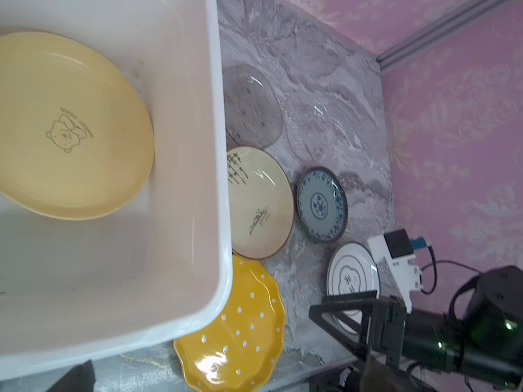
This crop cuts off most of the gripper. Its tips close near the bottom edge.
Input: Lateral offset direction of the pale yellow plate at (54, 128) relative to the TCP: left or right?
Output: left
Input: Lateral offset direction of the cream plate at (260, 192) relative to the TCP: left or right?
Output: right
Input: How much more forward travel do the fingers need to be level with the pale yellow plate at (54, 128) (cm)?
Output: 26.8
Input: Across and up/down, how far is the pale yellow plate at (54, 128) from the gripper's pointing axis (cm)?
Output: 19.2 left and 2.9 up
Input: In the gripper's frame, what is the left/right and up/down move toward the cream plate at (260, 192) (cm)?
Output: 6.4 right and 10.3 down
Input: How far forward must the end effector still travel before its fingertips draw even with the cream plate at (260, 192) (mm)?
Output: 408
